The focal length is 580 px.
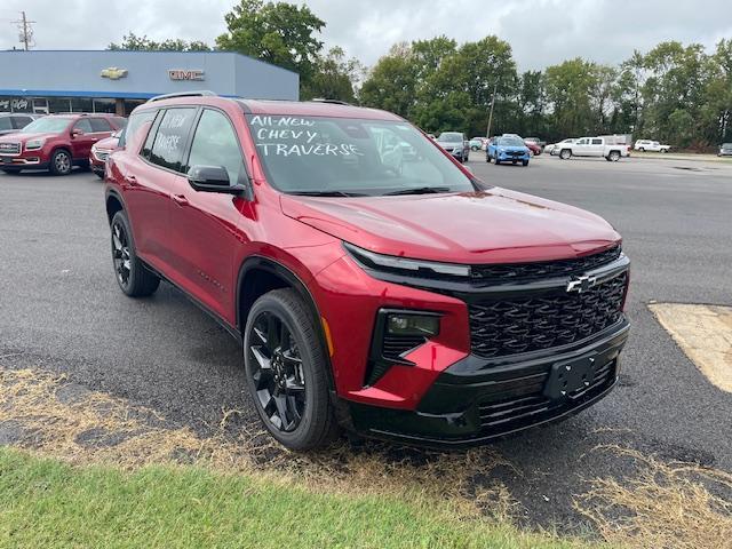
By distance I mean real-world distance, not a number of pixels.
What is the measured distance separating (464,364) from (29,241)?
24.4 feet

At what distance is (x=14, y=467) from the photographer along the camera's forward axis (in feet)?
9.09

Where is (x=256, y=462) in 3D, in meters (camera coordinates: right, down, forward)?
(-0.56, 0.96, 2.99)

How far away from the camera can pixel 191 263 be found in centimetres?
404

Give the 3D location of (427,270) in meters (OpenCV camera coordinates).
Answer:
(0.26, -0.02, 2.46)

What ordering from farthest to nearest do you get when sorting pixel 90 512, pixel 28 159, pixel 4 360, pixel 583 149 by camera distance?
pixel 583 149 > pixel 28 159 > pixel 4 360 > pixel 90 512

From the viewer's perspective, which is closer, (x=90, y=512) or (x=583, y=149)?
(x=90, y=512)

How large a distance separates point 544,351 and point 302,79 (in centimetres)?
7423

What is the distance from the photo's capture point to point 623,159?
164 feet

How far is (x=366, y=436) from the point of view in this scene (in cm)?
266

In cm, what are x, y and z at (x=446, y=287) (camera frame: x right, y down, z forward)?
(34, 5, 243)

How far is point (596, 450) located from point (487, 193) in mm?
1668

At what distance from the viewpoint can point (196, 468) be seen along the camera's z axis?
113 inches

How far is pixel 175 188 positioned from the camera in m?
4.18

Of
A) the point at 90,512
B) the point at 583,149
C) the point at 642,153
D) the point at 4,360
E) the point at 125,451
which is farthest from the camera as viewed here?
the point at 642,153

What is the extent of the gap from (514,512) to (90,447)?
215cm

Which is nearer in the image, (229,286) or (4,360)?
(229,286)

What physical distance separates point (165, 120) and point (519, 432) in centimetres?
380

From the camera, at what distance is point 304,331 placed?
2.76m

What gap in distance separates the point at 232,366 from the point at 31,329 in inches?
72.4

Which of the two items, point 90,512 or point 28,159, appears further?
point 28,159

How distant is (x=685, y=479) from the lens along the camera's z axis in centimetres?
297

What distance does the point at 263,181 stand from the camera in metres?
3.31
